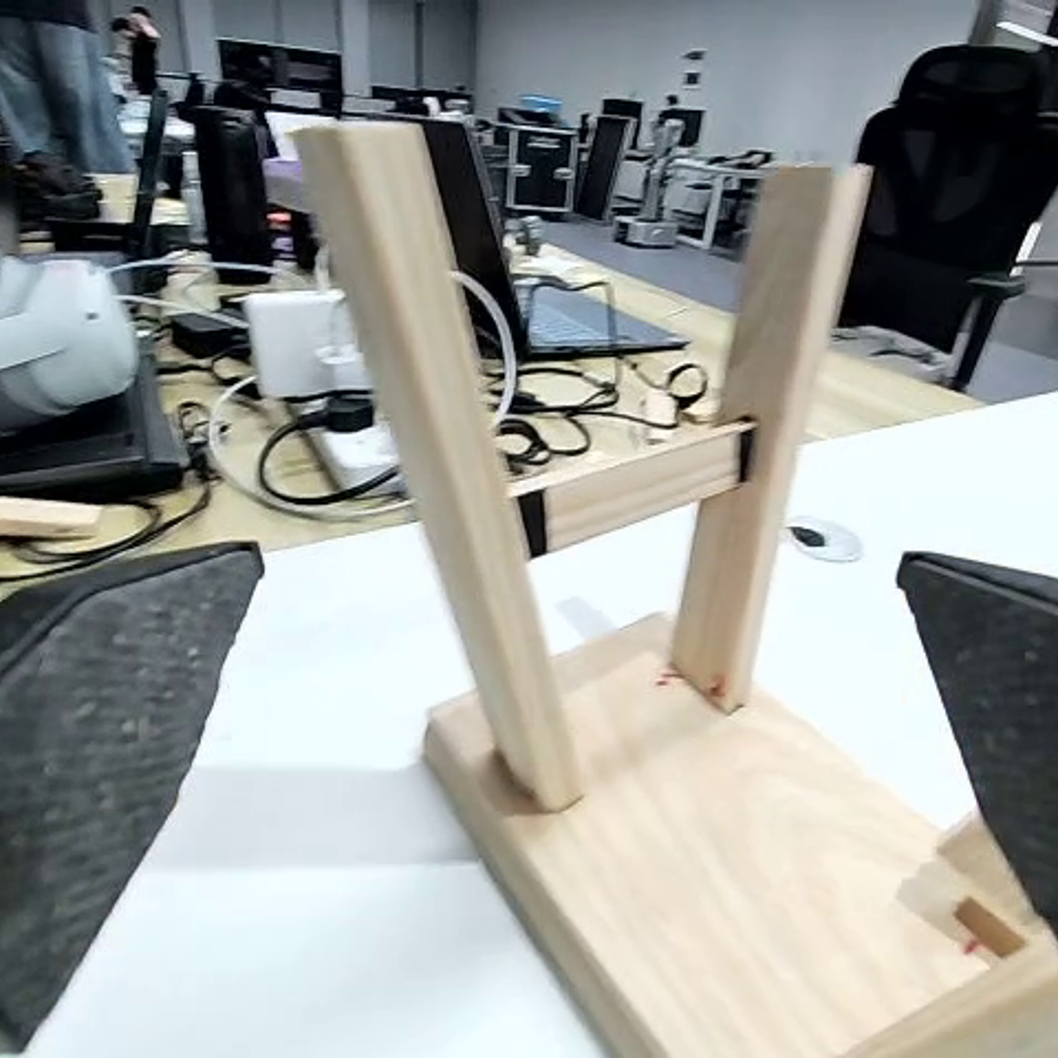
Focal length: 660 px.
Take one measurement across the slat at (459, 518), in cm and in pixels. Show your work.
Real size ≈ 20.9 cm
Endpoints: (354, 124), (534, 797)
Size in pixels = √((534 - 354)² + (797 - 124)²) = 697 px
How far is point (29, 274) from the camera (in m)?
0.439
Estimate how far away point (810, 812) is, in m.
0.253
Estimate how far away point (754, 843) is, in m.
0.240
